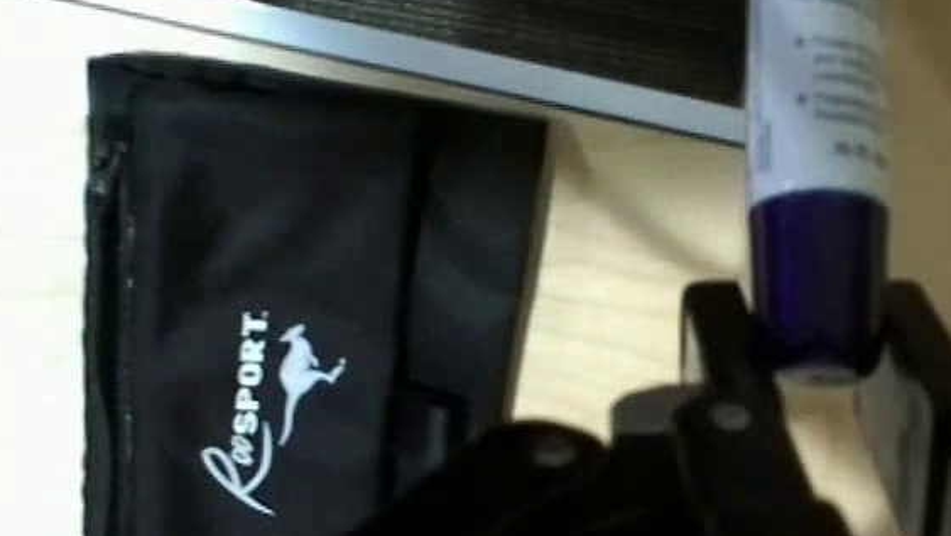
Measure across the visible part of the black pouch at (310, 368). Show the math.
Real span ≈ 10.0 cm
Opposite edges: (87, 365), (513, 371)
Span in the image = √((513 − 87)² + (371 − 365)²) = 426 px
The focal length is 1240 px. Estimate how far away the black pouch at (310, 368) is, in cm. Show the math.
Distance = focal length × real span / span in the image = 1240 × 10.0 / 426 = 29.1 cm
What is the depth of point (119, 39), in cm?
28.6
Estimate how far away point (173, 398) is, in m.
0.30
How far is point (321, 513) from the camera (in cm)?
31.5
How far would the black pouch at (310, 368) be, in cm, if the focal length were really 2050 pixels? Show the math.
Distance = focal length × real span / span in the image = 2050 × 10.0 / 426 = 48.1 cm
